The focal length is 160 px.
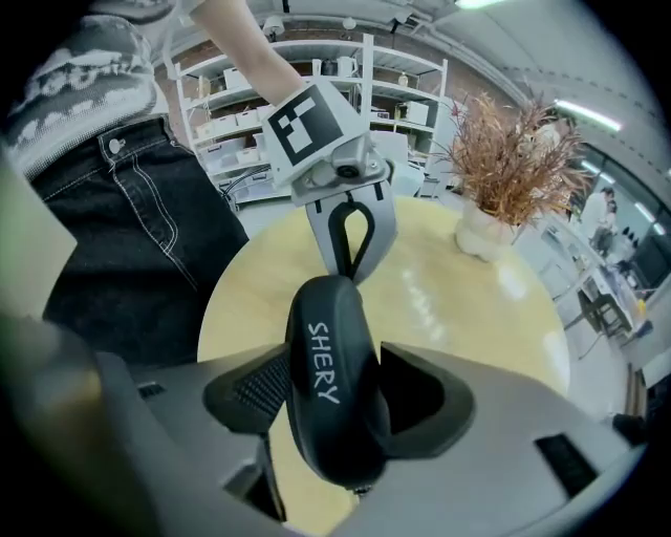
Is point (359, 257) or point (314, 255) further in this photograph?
point (314, 255)

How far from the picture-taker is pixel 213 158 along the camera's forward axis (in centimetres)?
136.9

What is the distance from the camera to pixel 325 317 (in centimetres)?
11.3

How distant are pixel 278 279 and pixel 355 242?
0.135 m

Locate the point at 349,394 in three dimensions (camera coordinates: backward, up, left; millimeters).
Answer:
(-84, -83, -10)

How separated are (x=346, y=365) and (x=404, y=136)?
7.156 feet

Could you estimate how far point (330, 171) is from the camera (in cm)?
13.1

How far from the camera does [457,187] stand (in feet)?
8.285

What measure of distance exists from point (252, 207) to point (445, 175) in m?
2.838

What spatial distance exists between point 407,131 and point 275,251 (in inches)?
97.83

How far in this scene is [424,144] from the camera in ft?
5.536

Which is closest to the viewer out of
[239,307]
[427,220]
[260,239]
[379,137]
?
[239,307]

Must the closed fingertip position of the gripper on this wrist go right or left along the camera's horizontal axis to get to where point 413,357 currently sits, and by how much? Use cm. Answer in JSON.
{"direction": "right", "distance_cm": 5.2}

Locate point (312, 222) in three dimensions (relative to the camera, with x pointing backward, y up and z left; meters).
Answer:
(-0.168, 0.045, 0.024)

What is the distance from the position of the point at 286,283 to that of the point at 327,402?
0.480 feet

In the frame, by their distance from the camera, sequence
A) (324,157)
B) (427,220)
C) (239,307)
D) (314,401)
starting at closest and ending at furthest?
(314,401) < (324,157) < (239,307) < (427,220)

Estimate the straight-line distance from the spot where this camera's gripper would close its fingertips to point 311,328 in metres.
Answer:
0.012

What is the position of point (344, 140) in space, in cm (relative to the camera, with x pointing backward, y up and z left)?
(-10.4, 9.6, -0.8)

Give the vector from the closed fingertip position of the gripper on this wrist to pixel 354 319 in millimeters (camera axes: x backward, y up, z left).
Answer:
(-10, 11, -22)

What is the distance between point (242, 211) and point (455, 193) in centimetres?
366.8

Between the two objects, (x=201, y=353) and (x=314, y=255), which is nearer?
(x=201, y=353)

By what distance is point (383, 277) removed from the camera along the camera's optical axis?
0.672 feet

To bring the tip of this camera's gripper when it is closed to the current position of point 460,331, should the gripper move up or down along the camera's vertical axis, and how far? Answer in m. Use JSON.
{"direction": "down", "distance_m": 0.024}

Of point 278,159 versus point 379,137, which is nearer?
point 278,159

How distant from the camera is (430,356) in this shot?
7.4 cm

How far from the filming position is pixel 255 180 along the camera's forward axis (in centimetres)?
162.5

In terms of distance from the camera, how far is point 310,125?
0.335 feet
